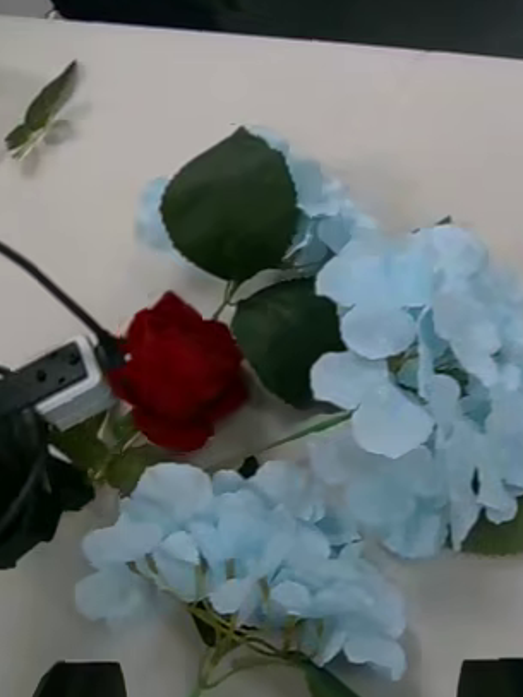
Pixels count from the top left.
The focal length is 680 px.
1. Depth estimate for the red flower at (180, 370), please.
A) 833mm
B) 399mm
B
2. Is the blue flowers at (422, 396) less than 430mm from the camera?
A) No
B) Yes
B
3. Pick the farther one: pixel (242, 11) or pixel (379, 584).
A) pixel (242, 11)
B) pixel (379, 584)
A
